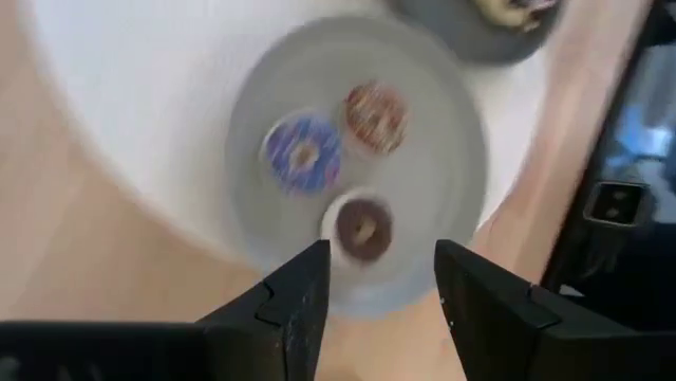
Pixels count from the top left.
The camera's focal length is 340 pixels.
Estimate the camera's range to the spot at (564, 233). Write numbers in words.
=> fourteen inches
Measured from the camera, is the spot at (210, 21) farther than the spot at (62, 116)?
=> yes
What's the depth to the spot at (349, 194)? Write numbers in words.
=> nine inches
